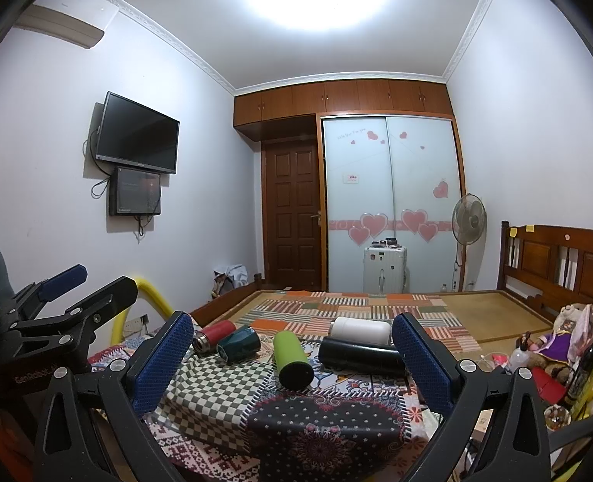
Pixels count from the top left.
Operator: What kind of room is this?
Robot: A bedroom
Operator: Estimate the camera's range to the point near (362, 330). (Unit: m) No need to be exact.
Robot: The distance between the camera and the point near (362, 330) comes out to 0.48 m.
Operator: How distant is the point near (362, 330) from the red cup near (214, 336) in m? No need to be exact.
Robot: A straight line from the red cup near (214, 336) to the point near (362, 330) would be 0.35 m long.
Operator: Is the point near (357, 355) more than 0.7 m from where the picture was taken?
Robot: no
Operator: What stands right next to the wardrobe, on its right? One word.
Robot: Fan
Operator: Is the dark teal faceted cup near (238, 344) in excess of 0.87 m from the lens?
Robot: no
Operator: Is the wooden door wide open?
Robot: No, it's closed.
